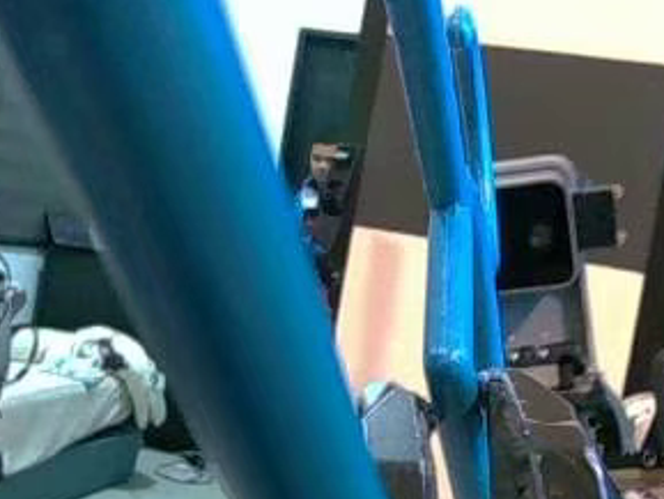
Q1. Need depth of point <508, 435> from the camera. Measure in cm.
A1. Looks like 8.9 centimeters.

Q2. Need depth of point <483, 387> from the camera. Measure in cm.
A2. Looks like 10.3 centimeters.

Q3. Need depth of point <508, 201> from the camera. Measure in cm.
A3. Looks like 33.0 centimeters.

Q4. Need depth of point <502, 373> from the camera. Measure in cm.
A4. Looks like 10.1 centimeters.

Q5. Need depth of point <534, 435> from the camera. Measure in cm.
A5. Looks like 8.6 centimeters.

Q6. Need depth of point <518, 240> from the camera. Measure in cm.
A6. Looks like 33.2 centimeters.

